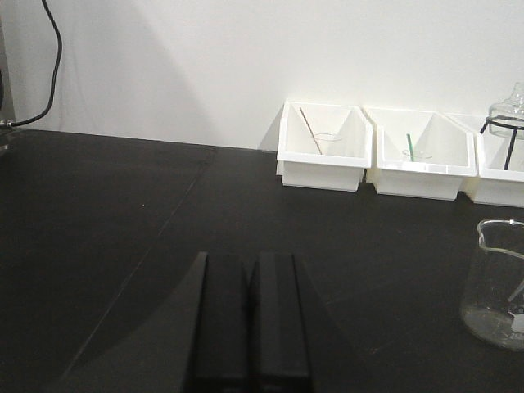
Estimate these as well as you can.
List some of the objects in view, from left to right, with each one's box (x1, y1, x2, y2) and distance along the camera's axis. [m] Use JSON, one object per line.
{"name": "white plastic bin", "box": [277, 102, 373, 192], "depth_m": 0.807}
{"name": "clear glass beaker", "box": [314, 133, 346, 156], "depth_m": 0.828}
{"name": "white plastic bin", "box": [364, 108, 477, 200], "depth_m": 0.840}
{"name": "white plastic bin", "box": [447, 114, 524, 207], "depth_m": 0.663}
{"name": "clear glass beaker", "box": [461, 219, 524, 350], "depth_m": 0.358}
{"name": "black metal stand", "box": [481, 115, 524, 170], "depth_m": 0.699}
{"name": "clear glass jar", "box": [490, 83, 524, 139], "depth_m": 0.678}

